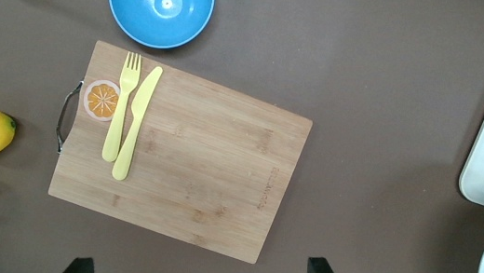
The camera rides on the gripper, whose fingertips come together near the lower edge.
**distance from camera to the wooden cutting board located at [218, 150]?
A. 0.529 metres B. 1.034 metres**
A

